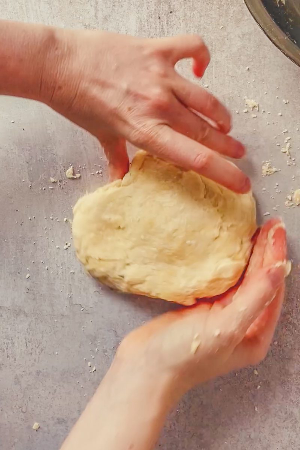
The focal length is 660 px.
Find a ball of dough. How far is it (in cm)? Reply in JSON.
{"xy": [164, 232], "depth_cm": 53.4}
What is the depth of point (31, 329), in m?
0.610
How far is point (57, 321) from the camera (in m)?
0.608
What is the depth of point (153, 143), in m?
0.506
